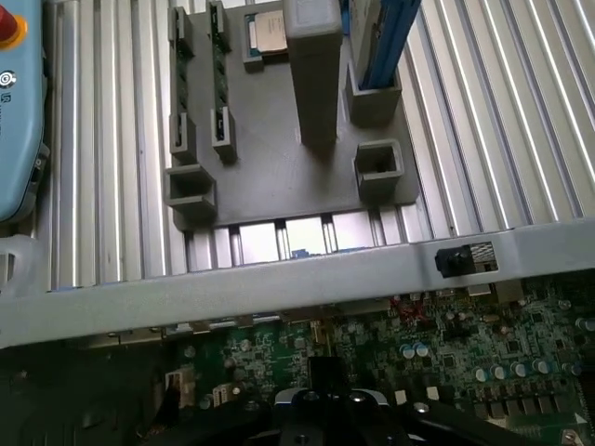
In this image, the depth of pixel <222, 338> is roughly 0.270 m.
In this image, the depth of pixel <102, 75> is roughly 0.360 m.
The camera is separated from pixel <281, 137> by 0.321 m.
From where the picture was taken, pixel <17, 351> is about 0.142 m away.
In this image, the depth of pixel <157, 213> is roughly 0.321 m.
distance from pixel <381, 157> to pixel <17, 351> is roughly 0.249 m
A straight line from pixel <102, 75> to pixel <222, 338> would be 0.285 m long.
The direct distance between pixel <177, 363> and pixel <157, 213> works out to 0.130 m.
